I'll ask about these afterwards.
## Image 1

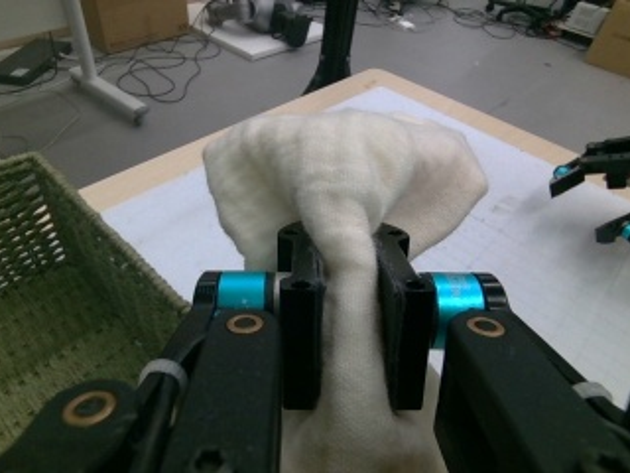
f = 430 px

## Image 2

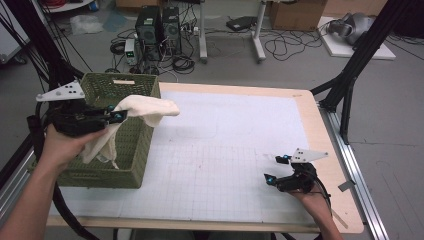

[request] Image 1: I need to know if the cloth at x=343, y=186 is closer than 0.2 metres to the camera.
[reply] yes
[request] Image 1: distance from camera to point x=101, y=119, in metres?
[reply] Point x=101, y=119 sits 1.72 metres from the camera.
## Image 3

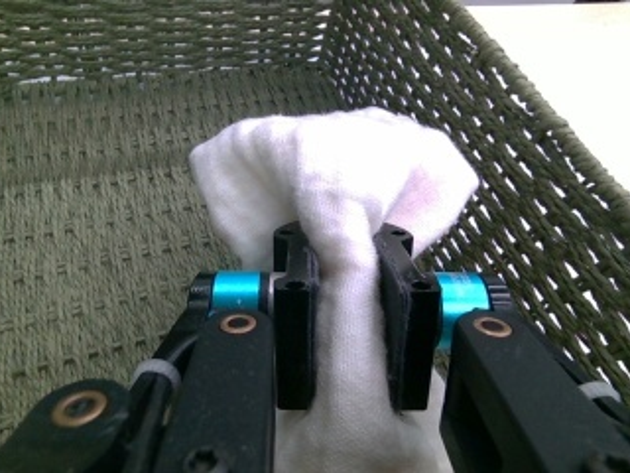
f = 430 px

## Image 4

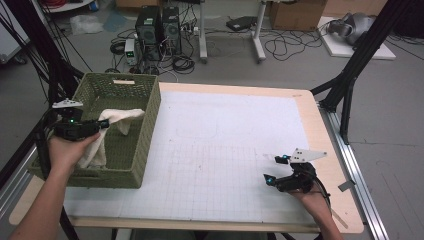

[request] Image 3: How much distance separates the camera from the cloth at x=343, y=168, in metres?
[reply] The cloth at x=343, y=168 sits 0.11 metres from the camera.
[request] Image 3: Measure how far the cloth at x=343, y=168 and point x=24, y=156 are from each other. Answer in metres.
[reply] distance from the cloth at x=343, y=168 to point x=24, y=156 is roughly 0.22 metres
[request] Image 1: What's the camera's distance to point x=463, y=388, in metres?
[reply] The depth at point x=463, y=388 is 0.07 metres.
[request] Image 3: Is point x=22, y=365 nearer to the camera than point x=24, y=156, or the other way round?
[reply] Between point x=22, y=365 and point x=24, y=156, the nearer to the camera turns out to be point x=22, y=365.
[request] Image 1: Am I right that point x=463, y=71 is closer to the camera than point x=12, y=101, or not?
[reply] no
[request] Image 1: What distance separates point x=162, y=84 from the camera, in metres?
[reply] The distance between the lens and point x=162, y=84 is 1.99 metres.
